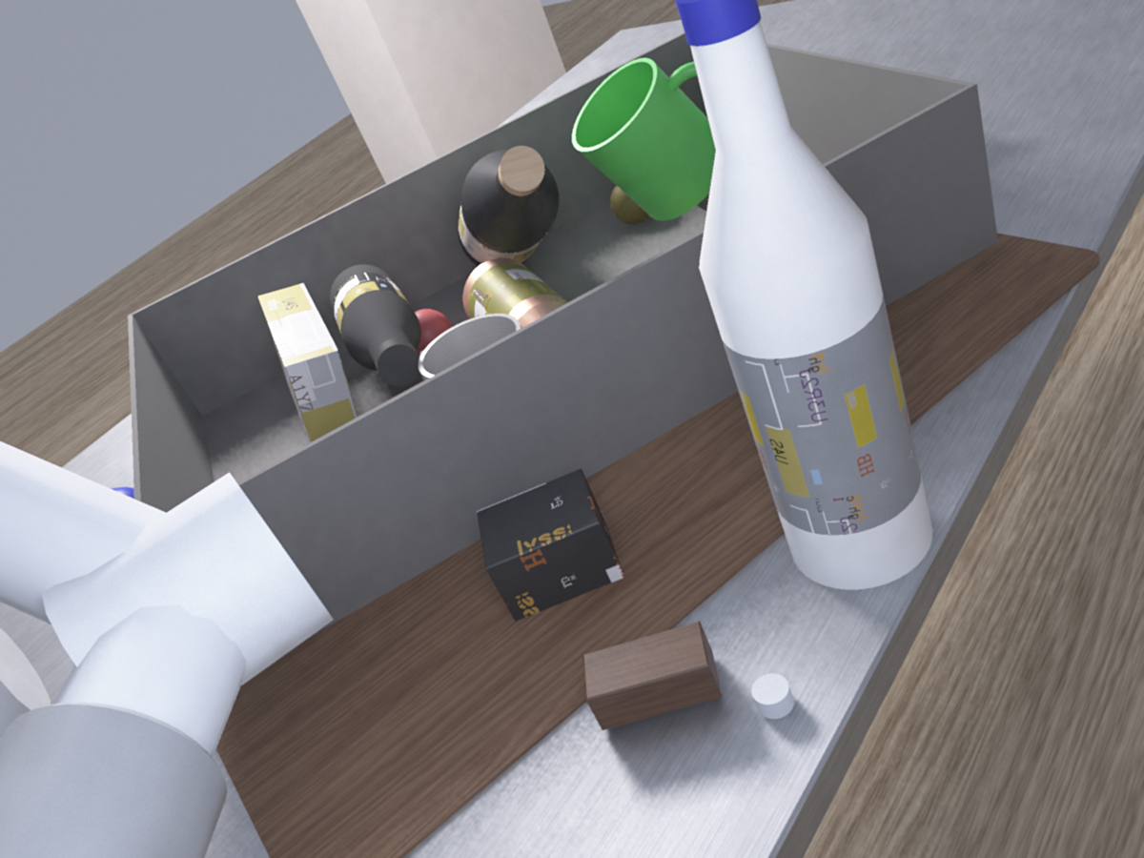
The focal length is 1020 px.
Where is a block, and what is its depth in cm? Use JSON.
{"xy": [650, 676], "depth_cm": 49.4}
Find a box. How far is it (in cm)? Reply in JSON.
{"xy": [309, 361], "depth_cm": 74.8}
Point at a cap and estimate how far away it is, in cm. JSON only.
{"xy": [772, 696], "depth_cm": 48.0}
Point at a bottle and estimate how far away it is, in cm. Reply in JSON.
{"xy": [803, 321], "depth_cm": 43.5}
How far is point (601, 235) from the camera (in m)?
0.977
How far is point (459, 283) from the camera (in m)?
1.006
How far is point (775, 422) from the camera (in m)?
0.477
